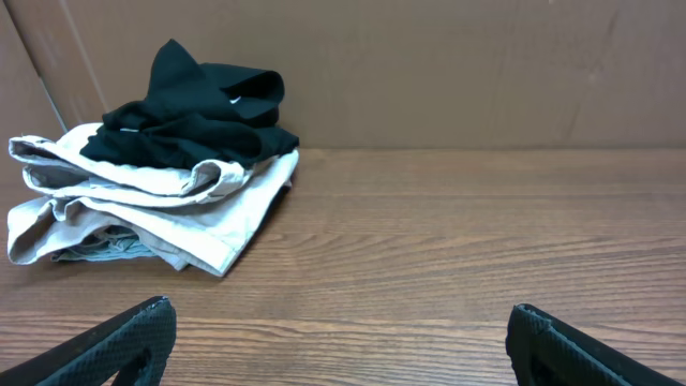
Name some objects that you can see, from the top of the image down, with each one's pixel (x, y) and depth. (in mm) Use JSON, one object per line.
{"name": "black cloth", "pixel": [190, 114], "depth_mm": 375}
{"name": "white cloth", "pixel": [58, 169], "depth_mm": 334}
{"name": "white cloth", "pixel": [210, 237], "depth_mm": 335}
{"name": "blue denim cloth", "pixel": [114, 242], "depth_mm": 366}

